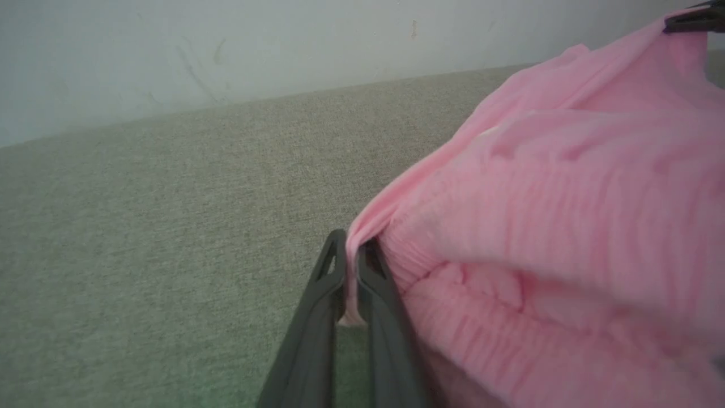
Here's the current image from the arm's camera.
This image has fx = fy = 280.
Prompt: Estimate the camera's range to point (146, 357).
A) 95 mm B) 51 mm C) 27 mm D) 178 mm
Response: A

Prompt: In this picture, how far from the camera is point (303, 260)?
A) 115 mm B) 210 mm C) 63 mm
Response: A

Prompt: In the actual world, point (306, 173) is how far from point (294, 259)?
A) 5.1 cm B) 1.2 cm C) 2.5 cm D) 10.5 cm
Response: A

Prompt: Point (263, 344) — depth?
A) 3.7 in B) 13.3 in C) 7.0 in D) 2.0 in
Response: A

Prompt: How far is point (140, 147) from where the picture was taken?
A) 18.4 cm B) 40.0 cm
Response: A

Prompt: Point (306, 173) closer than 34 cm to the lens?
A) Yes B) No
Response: A

